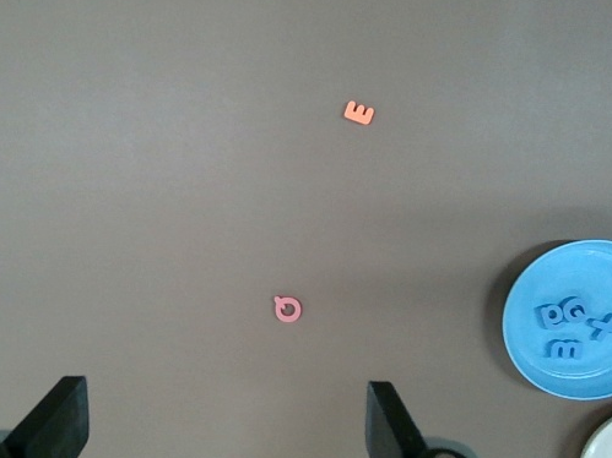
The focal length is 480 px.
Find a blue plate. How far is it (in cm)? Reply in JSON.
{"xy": [574, 323], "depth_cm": 58.0}
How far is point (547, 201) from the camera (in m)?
0.573
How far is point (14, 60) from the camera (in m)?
0.600
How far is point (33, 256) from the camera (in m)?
0.632
